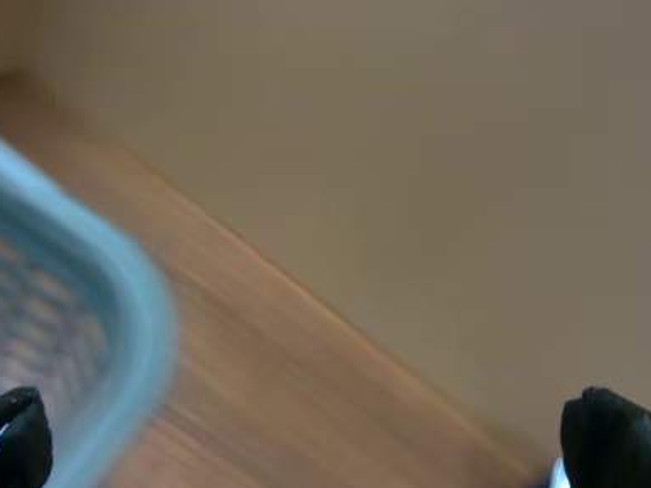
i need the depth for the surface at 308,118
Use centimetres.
57.8 centimetres

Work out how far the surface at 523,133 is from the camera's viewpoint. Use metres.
0.494 metres

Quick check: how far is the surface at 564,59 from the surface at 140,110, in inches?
19.0 inches

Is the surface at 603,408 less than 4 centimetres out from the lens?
No

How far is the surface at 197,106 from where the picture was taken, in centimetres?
63.1 centimetres

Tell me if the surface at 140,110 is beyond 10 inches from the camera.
Yes

